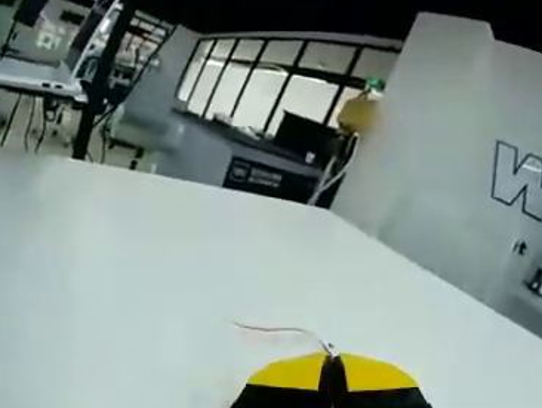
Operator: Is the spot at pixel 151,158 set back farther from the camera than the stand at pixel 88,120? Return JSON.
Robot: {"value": true}
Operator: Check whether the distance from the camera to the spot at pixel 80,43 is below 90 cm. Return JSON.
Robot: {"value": true}
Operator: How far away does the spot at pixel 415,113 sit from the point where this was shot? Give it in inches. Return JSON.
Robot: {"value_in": 93.9}
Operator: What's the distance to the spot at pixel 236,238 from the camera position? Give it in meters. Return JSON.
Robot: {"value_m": 0.498}
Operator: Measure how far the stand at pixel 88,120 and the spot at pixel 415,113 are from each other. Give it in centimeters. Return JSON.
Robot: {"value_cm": 248.5}
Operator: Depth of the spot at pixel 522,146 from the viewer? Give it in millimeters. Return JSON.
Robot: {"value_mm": 1809}
